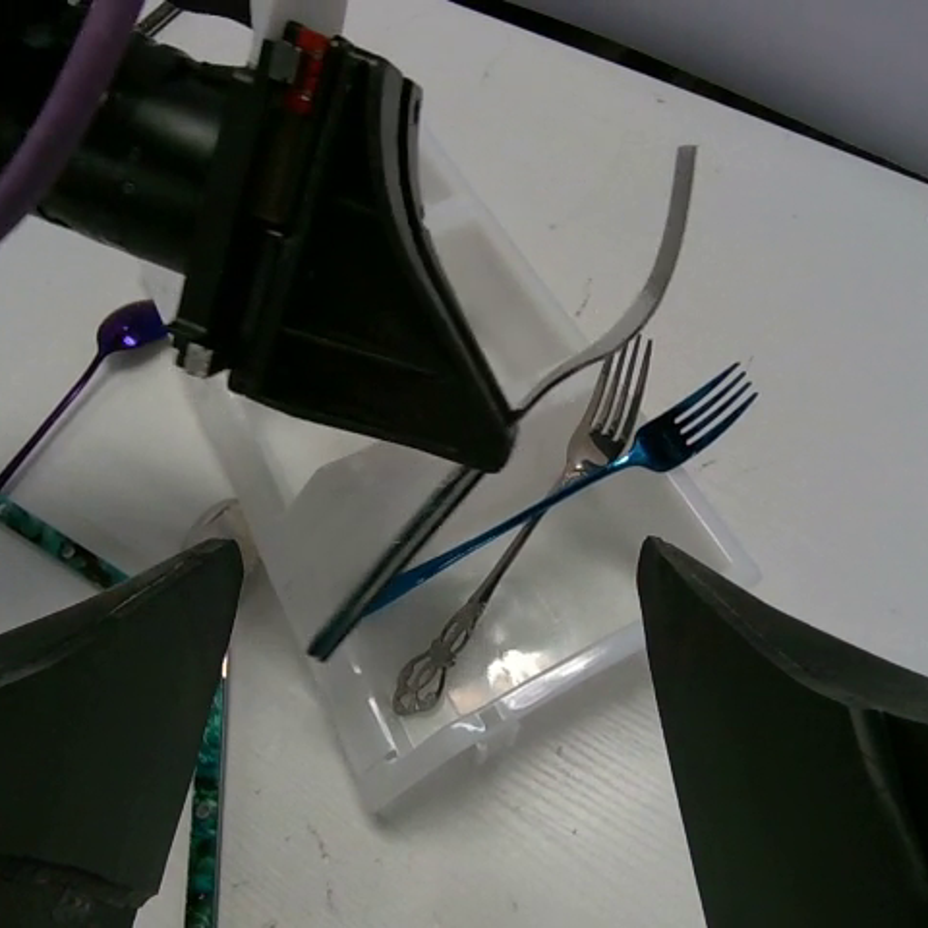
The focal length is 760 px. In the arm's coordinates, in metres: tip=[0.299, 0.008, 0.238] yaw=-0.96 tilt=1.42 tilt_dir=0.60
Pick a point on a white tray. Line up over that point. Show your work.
White tray: pixel (325, 493)
Going straight down, the gripper lands at: (449, 727)
Gap right in the picture ≈ -0.054 m
Gap up in the picture ≈ 0.097 m
Picture right, in the arm's axes = (cos(yaw), sin(yaw)) = (cos(-0.96), sin(-0.96)) = (0.574, -0.819)
Picture up, in the arm's axes = (-sin(yaw), cos(yaw)) = (0.819, 0.574)
Move = gap right × picture right + gap up × picture up = -0.054 × (0.574, -0.819) + 0.097 × (0.819, 0.574) = (0.048, 0.100) m
Goal = tip + move = (0.299, 0.008) + (0.048, 0.100) = (0.347, 0.108) m
Distance to move = √(0.048² + 0.100²) = 0.111 m
Lined up before moving (within 0.02 m)? 0.111 ≥ 0.02, so no
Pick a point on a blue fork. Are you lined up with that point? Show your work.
Blue fork: pixel (695, 424)
Going straight down, the gripper lands at: (449, 727)
Gap right in the picture ≈ 0.102 m
Gap up in the picture ≈ 0.118 m
Picture right, in the arm's axes = (cos(yaw), sin(yaw)) = (cos(-0.96), sin(-0.96)) = (0.574, -0.819)
Picture up, in the arm's axes = (-sin(yaw), cos(yaw)) = (0.819, 0.574)
Move = gap right × picture right + gap up × picture up = 0.102 × (0.574, -0.819) + 0.118 × (0.819, 0.574) = (0.155, -0.016) m
Goal = tip + move = (0.299, 0.008) + (0.155, -0.016) = (0.454, -0.008) m
Distance to move = √(0.155² + (-0.016)²) = 0.156 m
Lined up (within 0.02 m)? 0.156 ≥ 0.02, so no
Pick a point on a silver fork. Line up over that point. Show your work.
Silver fork: pixel (606, 430)
Going straight down, the gripper lands at: (449, 727)
Gap right in the picture ≈ 0.068 m
Gap up in the picture ≈ 0.127 m
Picture right, in the arm's axes = (cos(yaw), sin(yaw)) = (cos(-0.96), sin(-0.96)) = (0.574, -0.819)
Picture up, in the arm's axes = (-sin(yaw), cos(yaw)) = (0.819, 0.574)
Move = gap right × picture right + gap up × picture up = 0.068 × (0.574, -0.819) + 0.127 × (0.819, 0.574) = (0.143, 0.017) m
Goal = tip + move = (0.299, 0.008) + (0.143, 0.017) = (0.442, 0.025) m
Distance to move = √(0.143² + 0.017²) = 0.144 m
Lined up before moving (within 0.02 m)? 0.144 ≥ 0.02, so no
